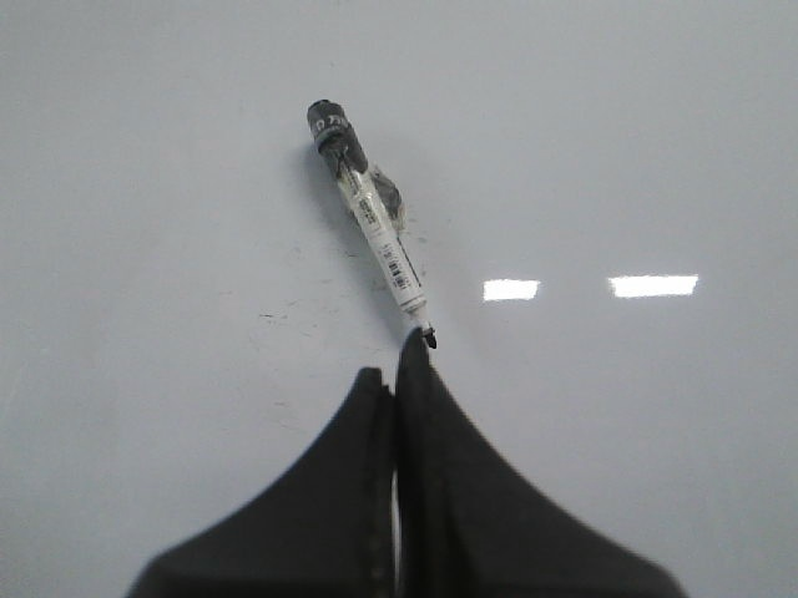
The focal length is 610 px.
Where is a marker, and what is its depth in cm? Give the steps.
Position in the image: (372, 198)
Edges: (320, 99), (425, 302)
Apparent size = sqrt((425 - 320)**2 + (302 - 99)**2) = 229 px
True size ~ 11.6 cm
Depth = focal length * true size / apparent size = 610 * 11.6 / 229 = 30.9 cm
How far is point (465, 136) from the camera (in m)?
0.334
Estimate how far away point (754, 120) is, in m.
0.327
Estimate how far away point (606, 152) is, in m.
0.329
